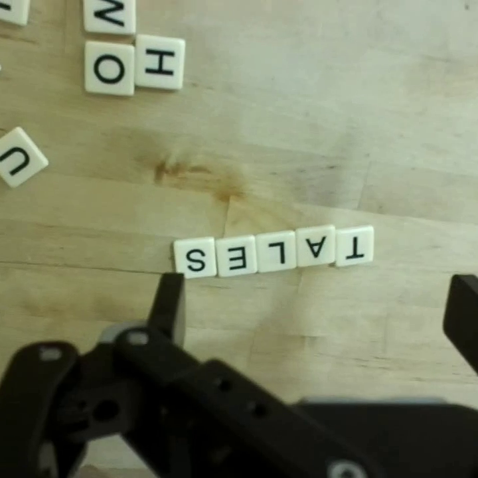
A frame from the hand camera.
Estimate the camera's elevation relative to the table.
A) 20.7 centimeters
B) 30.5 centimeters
A
